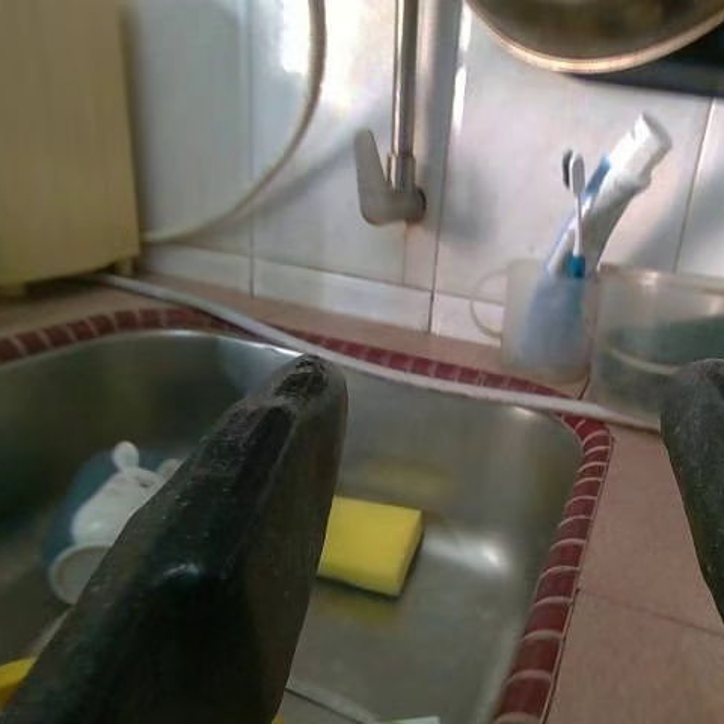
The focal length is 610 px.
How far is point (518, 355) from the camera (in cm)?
44.5
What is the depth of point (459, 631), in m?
0.417
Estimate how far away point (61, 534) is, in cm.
38.5
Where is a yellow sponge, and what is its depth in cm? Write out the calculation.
Location: (373, 539)
Edges: (361, 587), (380, 504)
Apparent span = sqrt((380 - 361)^2 + (587 - 504)^2) = 85 px
Physical span: about 6.5 cm
Depth = focal length * physical span / apparent span = 610 * 6.5 / 85 = 46.6 cm
